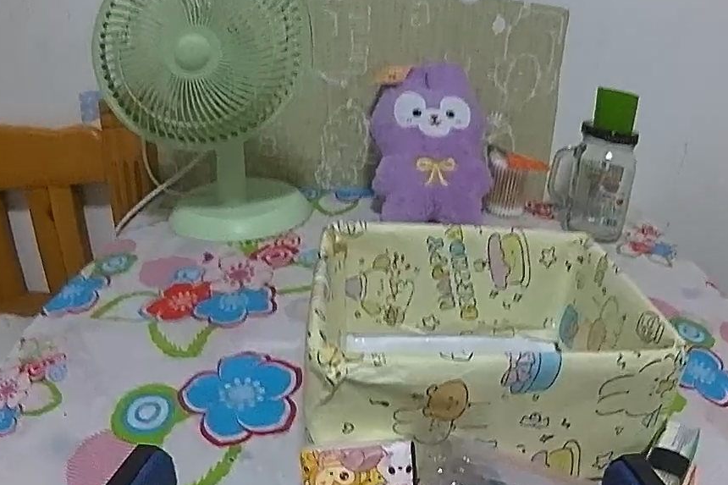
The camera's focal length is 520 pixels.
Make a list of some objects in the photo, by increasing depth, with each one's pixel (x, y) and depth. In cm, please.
- yellow cartoon package: [535, 343]; 39.1 cm
- purple plush toy: [427, 128]; 57.4 cm
- glass jar mug: [591, 181]; 57.5 cm

